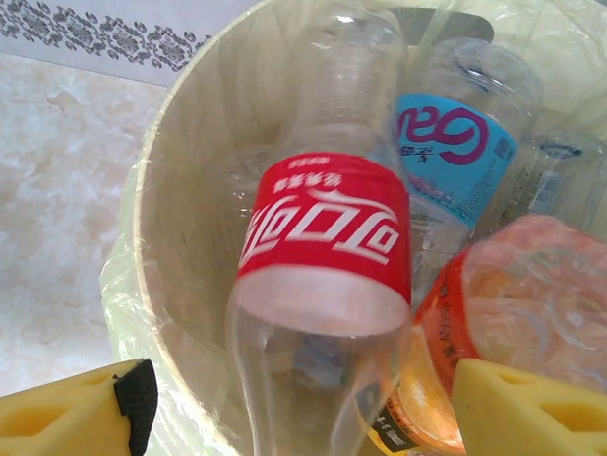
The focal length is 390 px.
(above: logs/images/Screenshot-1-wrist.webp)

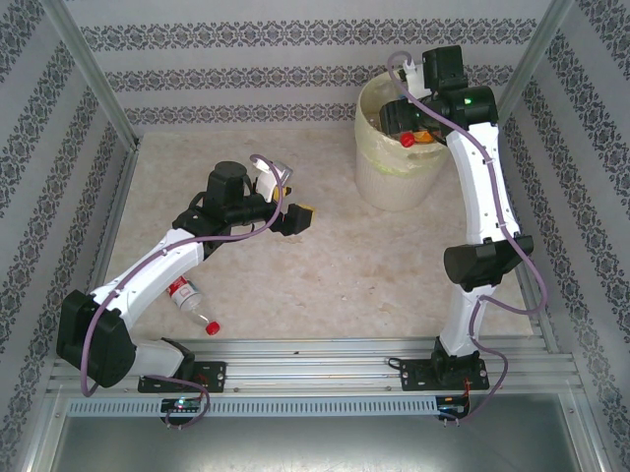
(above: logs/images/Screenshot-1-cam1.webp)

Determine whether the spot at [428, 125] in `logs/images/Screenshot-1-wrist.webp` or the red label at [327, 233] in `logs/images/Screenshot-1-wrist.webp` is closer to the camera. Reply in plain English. That's the red label at [327, 233] in `logs/images/Screenshot-1-wrist.webp`.
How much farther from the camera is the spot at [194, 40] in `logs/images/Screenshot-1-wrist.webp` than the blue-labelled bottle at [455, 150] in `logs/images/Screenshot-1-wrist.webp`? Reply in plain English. The spot at [194, 40] in `logs/images/Screenshot-1-wrist.webp` sits 27.0 centimeters further back.
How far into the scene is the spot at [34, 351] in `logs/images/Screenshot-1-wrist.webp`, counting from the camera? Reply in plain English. Its depth is about 41.5 centimeters.
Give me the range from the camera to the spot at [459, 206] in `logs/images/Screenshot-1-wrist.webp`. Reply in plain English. I'd estimate 17.0 centimeters.
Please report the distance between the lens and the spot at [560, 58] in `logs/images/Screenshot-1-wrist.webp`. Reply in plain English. About 21.9 centimeters from the camera.
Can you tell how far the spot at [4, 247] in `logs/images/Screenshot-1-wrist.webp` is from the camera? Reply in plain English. The depth is 45.4 centimeters.
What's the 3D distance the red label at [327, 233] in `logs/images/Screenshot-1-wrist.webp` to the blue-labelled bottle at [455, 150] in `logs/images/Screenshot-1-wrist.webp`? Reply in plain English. 9.3 centimeters
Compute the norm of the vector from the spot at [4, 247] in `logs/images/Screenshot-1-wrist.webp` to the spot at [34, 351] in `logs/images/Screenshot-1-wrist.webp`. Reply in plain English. It comes to 13.3 centimeters.
